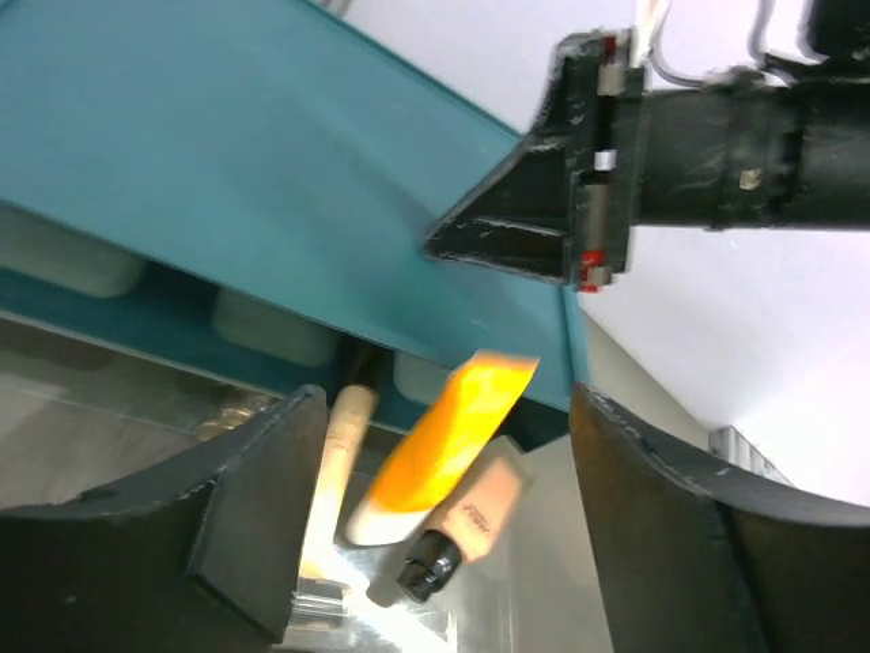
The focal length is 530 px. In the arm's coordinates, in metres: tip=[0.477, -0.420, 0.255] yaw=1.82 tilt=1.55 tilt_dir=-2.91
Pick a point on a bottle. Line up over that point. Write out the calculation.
Bottle: pixel (464, 529)
Spot straight below the gripper: (346, 479)
Offset right in the image ≈ 0.082 m
Offset up in the image ≈ 0.008 m, ignoring height (the point only appears below the landing spot because of the viewpoint)
Image right, in the arm's axes = (cos(yaw), sin(yaw)) = (cos(1.82), sin(1.82)) = (-0.247, 0.969)
Image up, in the arm's axes = (-sin(yaw), cos(yaw)) = (-0.969, -0.247)
Move = offset right · image right + offset up · image up = 0.082 · (-0.247, 0.969) + 0.008 · (-0.969, -0.247) = (-0.028, 0.077) m
New position = tip + move = (0.477, -0.420) + (-0.028, 0.077) = (0.449, -0.343) m
Length of the move = √((-0.028)² + 0.077²) = 0.082 m
Lined up to begin with (within 0.02 m)? 0.082 ≥ 0.02, so no
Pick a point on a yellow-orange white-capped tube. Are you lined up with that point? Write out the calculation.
Yellow-orange white-capped tube: pixel (422, 472)
Spot straight below the gripper: (346, 479)
Offset right in the image ≈ 0.040 m
Offset up in the image ≈ 0.018 m
Image right, in the arm's axes = (cos(yaw), sin(yaw)) = (cos(1.82), sin(1.82)) = (-0.247, 0.969)
Image up, in the arm's axes = (-sin(yaw), cos(yaw)) = (-0.969, -0.247)
Move = offset right · image right + offset up · image up = 0.040 · (-0.247, 0.969) + 0.018 · (-0.969, -0.247) = (-0.027, 0.034) m
New position = tip + move = (0.477, -0.420) + (-0.027, 0.034) = (0.450, -0.386) m
Length of the move = √((-0.027)² + 0.034²) = 0.043 m
Lined up (within 0.02 m)? 0.043 ≥ 0.02, so no
